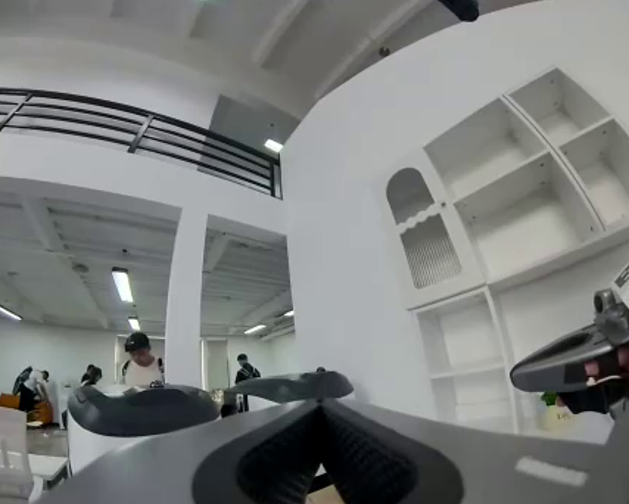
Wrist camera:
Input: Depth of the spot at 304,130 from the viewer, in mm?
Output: 2536 mm
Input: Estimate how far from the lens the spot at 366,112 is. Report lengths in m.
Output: 1.68 m
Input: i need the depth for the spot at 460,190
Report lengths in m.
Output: 0.96 m
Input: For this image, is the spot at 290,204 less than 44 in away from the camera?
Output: no
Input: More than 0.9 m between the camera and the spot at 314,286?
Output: yes
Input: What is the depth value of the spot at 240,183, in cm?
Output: 247 cm
